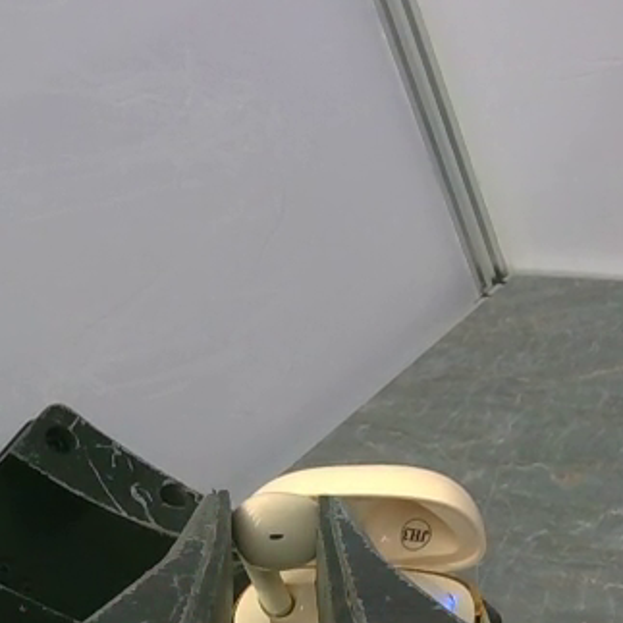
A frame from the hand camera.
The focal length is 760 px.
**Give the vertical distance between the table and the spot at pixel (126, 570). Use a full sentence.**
Relative to the table, the height of the spot at pixel (126, 570) is 11.0 inches.

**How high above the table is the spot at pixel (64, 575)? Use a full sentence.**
Relative to the table, the height of the spot at pixel (64, 575) is 11.4 inches.

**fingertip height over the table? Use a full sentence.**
To bring its tips level with the table, the hand must descend 11.7 inches.

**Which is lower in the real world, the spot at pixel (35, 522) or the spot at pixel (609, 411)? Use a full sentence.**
Of the spot at pixel (35, 522) and the spot at pixel (609, 411), the spot at pixel (609, 411) is lower.

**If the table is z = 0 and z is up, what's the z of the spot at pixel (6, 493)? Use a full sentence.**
The spot at pixel (6, 493) is 12.2 inches above the table.

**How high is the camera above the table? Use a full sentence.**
The lens's height over the table is 15.0 inches.

